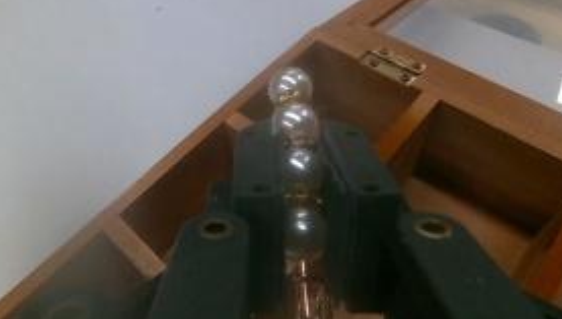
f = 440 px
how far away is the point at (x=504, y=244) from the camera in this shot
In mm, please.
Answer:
197 millimeters
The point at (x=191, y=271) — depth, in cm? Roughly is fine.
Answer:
6 centimeters
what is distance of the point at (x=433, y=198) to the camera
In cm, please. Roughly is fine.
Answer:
21 centimeters
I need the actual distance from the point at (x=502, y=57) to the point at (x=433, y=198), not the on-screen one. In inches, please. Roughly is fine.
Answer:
4 inches
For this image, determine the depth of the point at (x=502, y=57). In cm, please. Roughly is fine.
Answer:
26 centimeters
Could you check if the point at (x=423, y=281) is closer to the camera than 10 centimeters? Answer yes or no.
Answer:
yes
